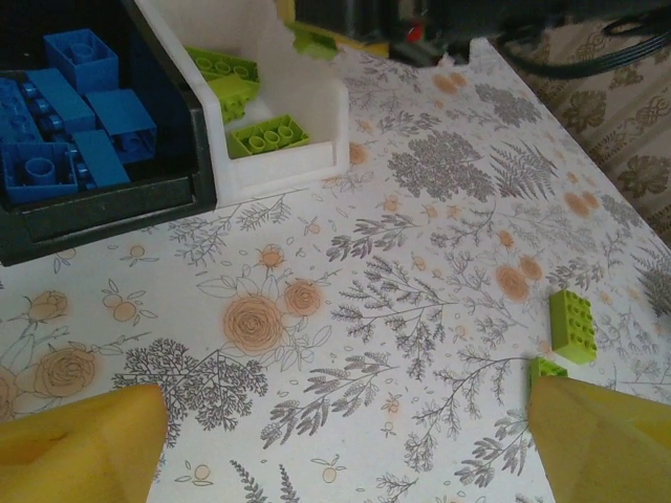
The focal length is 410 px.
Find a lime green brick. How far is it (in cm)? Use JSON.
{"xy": [571, 322], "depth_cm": 37.2}
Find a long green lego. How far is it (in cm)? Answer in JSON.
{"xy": [541, 367], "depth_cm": 34.2}
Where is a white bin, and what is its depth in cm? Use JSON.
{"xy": [301, 88], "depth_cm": 34.0}
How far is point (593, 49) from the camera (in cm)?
63.8
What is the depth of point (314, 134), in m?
0.346
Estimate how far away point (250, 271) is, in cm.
29.0
